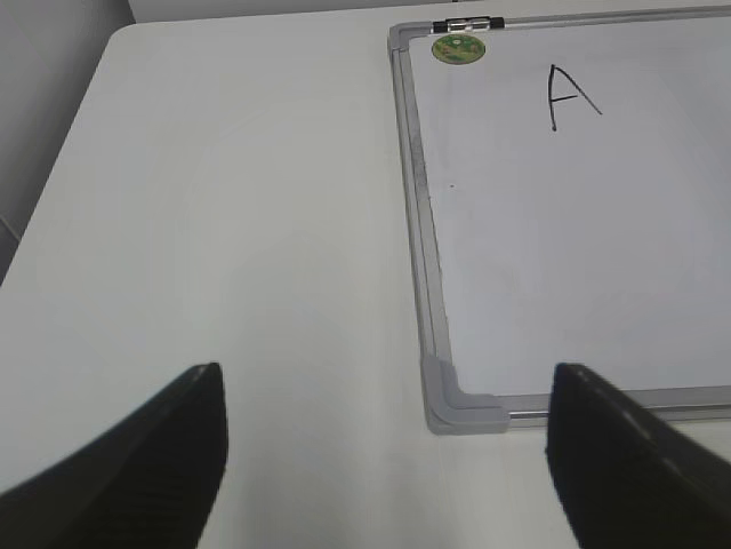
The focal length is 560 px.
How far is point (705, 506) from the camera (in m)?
0.069
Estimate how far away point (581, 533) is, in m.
0.103
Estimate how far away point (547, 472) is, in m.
0.331
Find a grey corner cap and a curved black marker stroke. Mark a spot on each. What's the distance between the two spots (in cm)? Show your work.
Grey corner cap: at (402, 33), depth ≈ 61.9 cm
Curved black marker stroke: at (554, 68), depth ≈ 57.1 cm
Difference in the image plane ≈ 15.9 cm
Depth difference = 61.9 − 57.1 = 4.8 cm
Total distance = √(difference in the image plane² + depth difference²) = √(15.9² + 4.8²) = 16.6 cm
